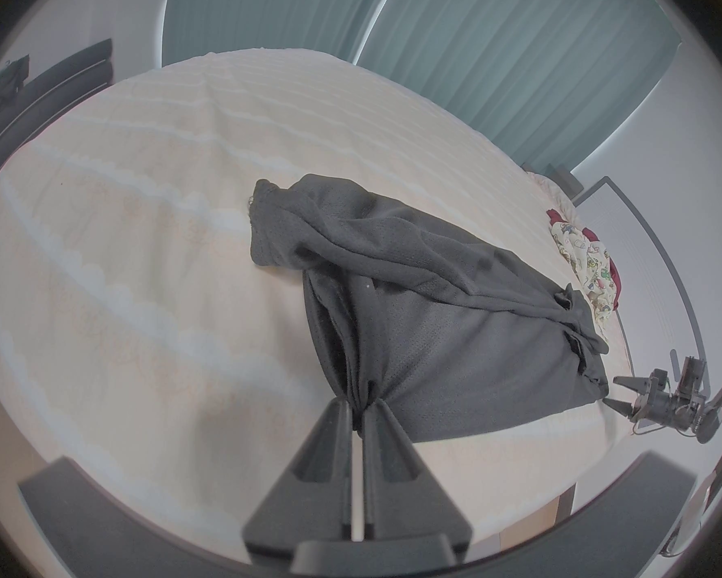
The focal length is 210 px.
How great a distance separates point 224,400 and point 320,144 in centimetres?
24.3

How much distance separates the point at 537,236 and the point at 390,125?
40.2 cm

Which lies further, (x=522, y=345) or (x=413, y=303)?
(x=522, y=345)

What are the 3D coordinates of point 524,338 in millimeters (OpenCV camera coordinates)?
(170, 51, 184)

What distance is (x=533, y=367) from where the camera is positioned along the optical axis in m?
0.171

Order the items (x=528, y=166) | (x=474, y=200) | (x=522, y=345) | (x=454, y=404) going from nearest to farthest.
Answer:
1. (x=454, y=404)
2. (x=522, y=345)
3. (x=474, y=200)
4. (x=528, y=166)

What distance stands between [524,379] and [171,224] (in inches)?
12.07

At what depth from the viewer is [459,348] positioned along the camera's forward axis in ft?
0.480

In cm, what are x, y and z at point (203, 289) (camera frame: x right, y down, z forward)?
(-8.2, 0.0, 9.4)

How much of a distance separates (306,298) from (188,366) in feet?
0.226

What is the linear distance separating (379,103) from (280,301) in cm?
52.4

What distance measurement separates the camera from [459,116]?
1094 millimetres

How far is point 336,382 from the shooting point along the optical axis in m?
0.100

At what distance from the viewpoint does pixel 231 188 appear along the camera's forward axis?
0.429 feet

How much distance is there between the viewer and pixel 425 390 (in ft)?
0.400

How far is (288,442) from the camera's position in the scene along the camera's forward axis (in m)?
0.079

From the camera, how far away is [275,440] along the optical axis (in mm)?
77

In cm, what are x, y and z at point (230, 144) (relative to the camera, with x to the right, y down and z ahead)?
(-12.0, -13.5, 15.2)

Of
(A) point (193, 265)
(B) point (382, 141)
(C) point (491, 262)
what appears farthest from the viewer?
(B) point (382, 141)

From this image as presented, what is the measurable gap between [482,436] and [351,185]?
209 mm

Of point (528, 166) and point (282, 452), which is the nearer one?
point (282, 452)

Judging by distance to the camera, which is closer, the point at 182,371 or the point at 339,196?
the point at 182,371

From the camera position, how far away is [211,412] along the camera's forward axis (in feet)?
0.233
